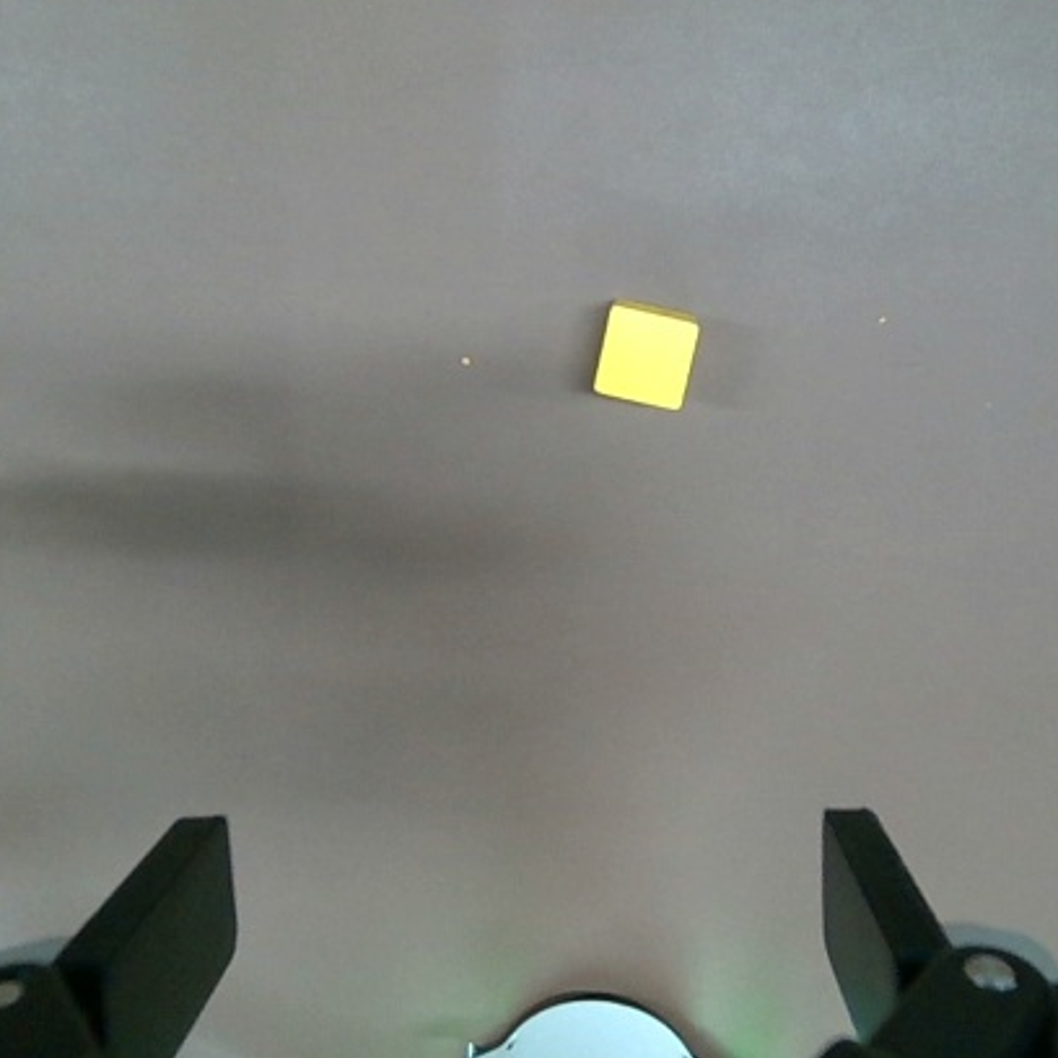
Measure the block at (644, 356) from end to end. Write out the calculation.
True span ≈ 5.4 cm
Edges: (634, 402), (656, 306)
Apparent span = sqrt((656 - 634)^2 + (402 - 306)^2) = 98 px
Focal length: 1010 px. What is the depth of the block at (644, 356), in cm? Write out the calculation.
Distance from the camera = focal length * true span / apparent span = 1010 * 5.4 / 98 = 55.7 cm
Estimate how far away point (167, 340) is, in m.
0.61
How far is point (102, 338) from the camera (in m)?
0.61
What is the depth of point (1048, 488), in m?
0.60
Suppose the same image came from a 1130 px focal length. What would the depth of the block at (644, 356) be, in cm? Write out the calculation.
Distance from the camera = focal length * true span / apparent span = 1130 * 5.4 / 98 = 62.3 cm
